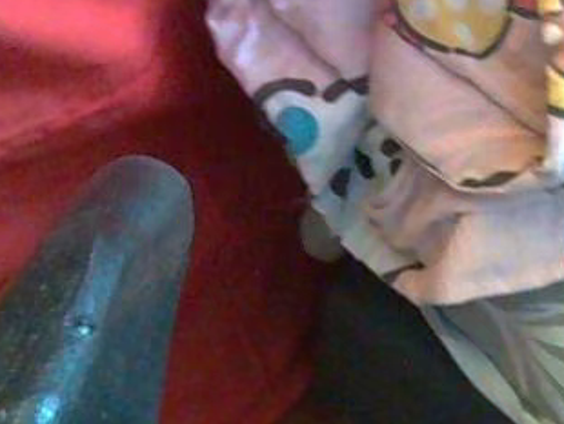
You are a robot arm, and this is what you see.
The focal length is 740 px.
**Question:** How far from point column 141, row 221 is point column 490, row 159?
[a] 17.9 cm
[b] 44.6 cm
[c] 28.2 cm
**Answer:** c

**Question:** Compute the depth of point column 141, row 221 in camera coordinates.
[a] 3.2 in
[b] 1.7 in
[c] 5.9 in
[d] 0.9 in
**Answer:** a

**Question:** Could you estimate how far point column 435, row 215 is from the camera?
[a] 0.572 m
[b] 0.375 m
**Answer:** b

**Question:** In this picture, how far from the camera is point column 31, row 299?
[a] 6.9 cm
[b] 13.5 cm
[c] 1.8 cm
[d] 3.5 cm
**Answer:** a

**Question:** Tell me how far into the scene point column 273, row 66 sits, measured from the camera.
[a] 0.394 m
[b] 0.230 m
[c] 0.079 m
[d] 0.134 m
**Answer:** a

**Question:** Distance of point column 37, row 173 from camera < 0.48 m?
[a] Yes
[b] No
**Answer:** a

